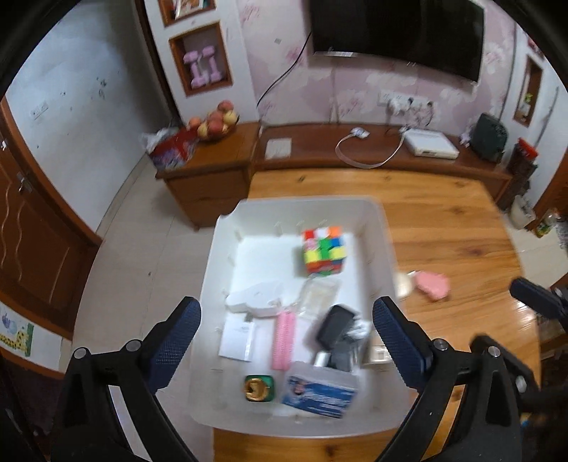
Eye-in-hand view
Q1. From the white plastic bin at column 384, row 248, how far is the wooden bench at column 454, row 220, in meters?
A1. Roughly 0.261 meters.

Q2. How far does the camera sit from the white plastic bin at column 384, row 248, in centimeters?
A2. Looks like 27.0 centimeters.

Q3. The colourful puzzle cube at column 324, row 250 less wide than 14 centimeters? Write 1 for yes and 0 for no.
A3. 1

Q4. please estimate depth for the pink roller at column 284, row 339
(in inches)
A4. Somewhere near 10.7 inches.

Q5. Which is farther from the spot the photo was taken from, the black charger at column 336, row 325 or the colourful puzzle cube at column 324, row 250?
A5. The colourful puzzle cube is more distant.

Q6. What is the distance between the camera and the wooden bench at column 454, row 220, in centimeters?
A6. The camera is 37.0 centimeters from the wooden bench at column 454, row 220.

